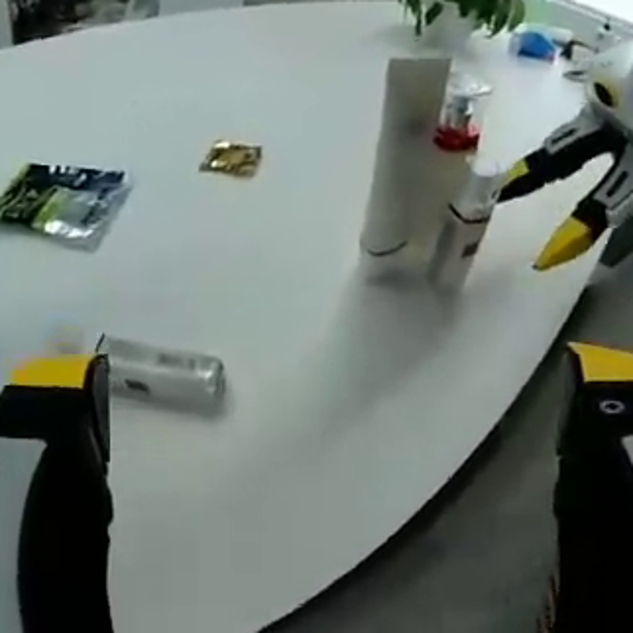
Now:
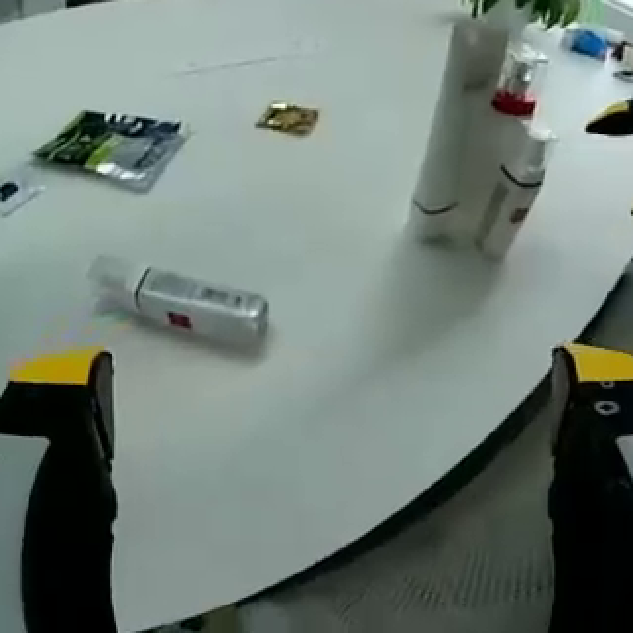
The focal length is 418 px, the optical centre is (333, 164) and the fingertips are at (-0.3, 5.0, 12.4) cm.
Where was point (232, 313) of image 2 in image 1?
[188, 376]
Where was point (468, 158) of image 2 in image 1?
[414, 198]
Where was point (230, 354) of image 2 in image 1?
[191, 415]
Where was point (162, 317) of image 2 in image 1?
[119, 383]
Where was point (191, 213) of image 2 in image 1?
[140, 270]
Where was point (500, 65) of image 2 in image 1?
[440, 102]
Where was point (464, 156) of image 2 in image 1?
[409, 196]
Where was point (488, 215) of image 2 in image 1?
[439, 249]
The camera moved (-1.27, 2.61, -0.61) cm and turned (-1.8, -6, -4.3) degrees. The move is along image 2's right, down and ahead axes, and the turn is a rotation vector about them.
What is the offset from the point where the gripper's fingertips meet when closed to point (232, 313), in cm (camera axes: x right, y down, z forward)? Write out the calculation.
Match in image 1: (188, 376)
Lens distortion: too large to triangulate
Depth by eye ≈ 23.4 cm
Right of the camera ≈ -6.0 cm
Down from the camera ≈ 8.9 cm
Offset = (right, down, depth) − fingertips = (-6.0, 8.9, 23.4) − (-0.3, 5.0, 12.4) = (-5.7, 3.9, 11.0) cm
Is that point where the fingertips would close? no
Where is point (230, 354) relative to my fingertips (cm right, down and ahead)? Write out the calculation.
Match in image 1: (191, 415)
Lens distortion: too large to triangulate
Depth by eye ≈ 23.8 cm
Right of the camera ≈ -6.4 cm
Down from the camera ≈ 12.0 cm
Offset = (right, down, depth) − fingertips = (-6.4, 12.0, 23.8) − (-0.3, 5.0, 12.4) = (-6.1, 7.0, 11.4) cm
Is that point where the fingertips would close? no
